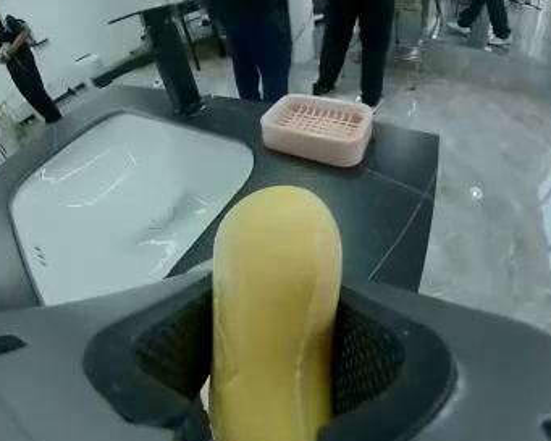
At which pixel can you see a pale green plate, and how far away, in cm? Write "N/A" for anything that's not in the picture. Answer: N/A
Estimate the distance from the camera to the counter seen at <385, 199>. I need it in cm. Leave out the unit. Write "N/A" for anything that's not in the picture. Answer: 22.5
